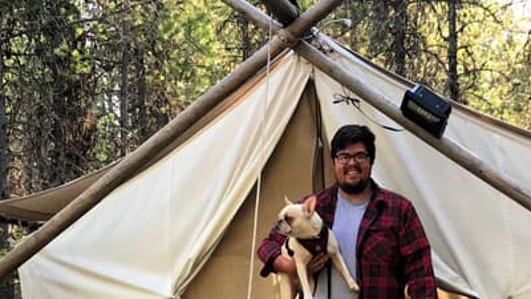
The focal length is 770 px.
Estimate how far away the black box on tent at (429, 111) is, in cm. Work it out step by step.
Edge pixels: (403, 94), (447, 123)
Real span: about 22.4 cm
Span in pixels = sqrt((447 - 403)^2 + (123 - 94)^2) = 53 px
Depth = focal length * real span / span in pixels = 770 * 22.4 / 53 = 325.4 cm
